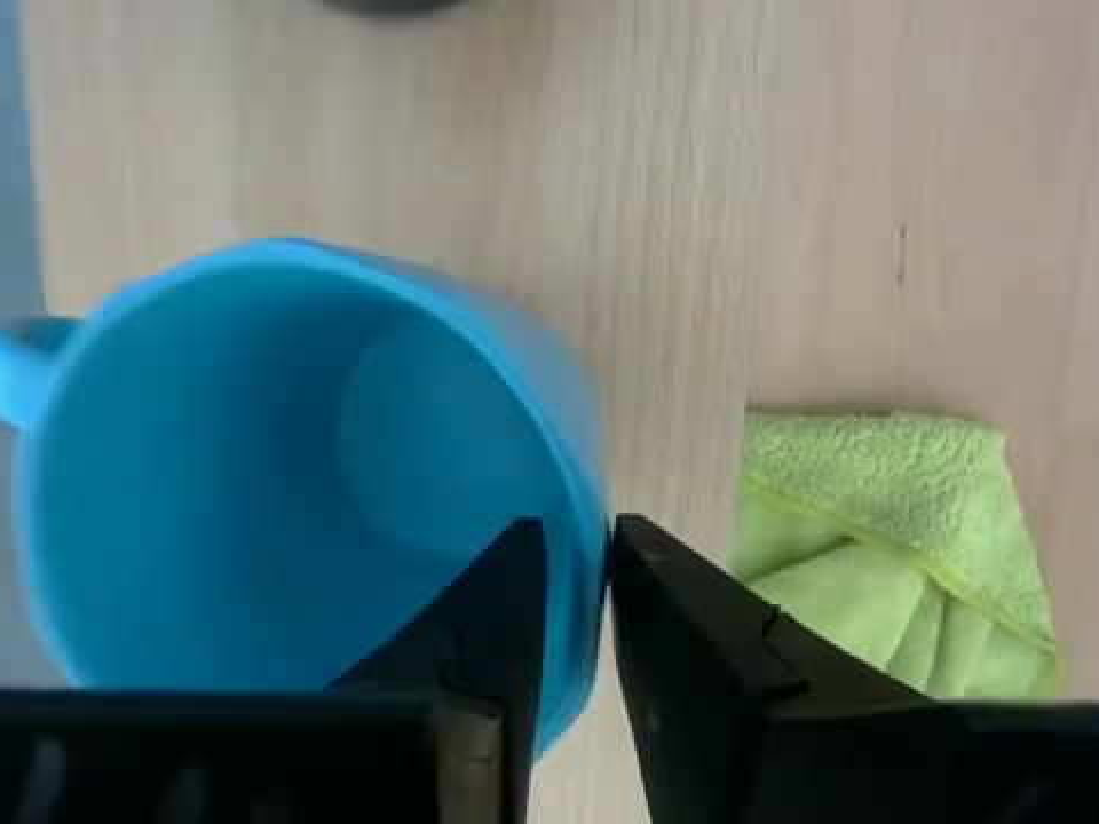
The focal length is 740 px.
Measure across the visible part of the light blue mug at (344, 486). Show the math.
Actual span ≈ 8.3 cm
Edge pixels: (16, 434), (606, 529)
Span in pixels = √((606 - 16)² + (529 - 434)²) = 598 px
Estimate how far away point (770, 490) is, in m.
0.310
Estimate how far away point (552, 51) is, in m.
0.174
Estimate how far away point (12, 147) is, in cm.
127.0
